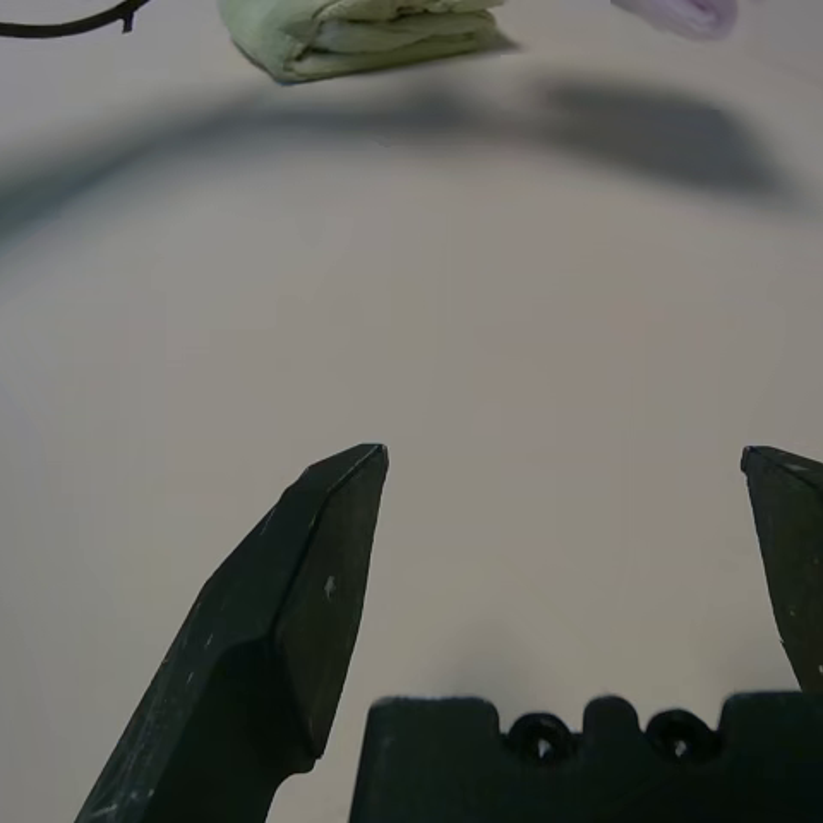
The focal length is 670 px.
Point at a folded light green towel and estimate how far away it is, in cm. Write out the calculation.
Pixel: (364, 36)
Endpoints: (234, 42), (492, 42)
Size in pixels = 492 - 234 = 258 px
Physical size ≈ 18.5 cm
Distance = focal length * physical size / size in pixels = 670 * 18.5 / 258 = 48.0 cm
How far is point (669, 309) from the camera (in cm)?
28.9
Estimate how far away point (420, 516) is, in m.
0.209
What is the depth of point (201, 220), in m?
0.313
